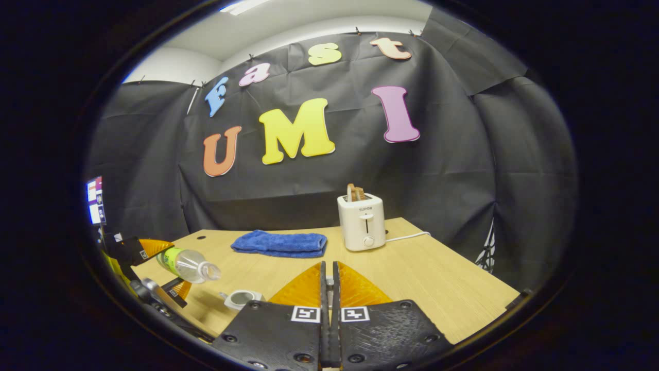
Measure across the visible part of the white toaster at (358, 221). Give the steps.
Real size ≈ 12.2 cm
Opposite edges: (340, 224), (383, 219)
Size in pixels = √((383 − 340)² + (224 − 219)²) = 43 px
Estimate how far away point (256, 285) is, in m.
0.291
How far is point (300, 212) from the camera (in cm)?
69.9
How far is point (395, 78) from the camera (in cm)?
56.8
